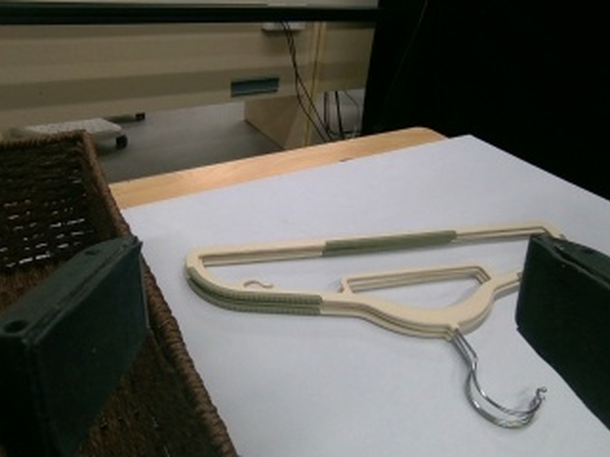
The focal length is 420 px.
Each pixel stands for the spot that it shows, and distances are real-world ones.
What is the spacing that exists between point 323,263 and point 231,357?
0.139 metres

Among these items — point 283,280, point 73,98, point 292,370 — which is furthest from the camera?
point 73,98

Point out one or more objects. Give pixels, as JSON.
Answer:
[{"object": "hanger", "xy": [361, 280]}]

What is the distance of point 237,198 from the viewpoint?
489 millimetres

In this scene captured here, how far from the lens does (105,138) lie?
5.789 ft

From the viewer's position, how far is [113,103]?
53.62 inches

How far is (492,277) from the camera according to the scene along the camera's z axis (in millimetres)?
408

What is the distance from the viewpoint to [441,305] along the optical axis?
1.247 ft

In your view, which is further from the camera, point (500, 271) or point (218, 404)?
point (500, 271)

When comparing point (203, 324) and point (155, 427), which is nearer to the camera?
point (155, 427)

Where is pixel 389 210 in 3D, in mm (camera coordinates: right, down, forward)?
(102, -22, 505)

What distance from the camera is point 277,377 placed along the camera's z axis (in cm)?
29.7

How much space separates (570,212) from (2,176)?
2.061 ft

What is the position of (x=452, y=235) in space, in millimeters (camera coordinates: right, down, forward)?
(160, 7, 456)

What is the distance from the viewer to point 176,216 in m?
0.446

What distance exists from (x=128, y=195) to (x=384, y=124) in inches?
50.80

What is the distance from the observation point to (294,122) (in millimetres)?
1907

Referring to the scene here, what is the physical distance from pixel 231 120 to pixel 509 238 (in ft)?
6.474
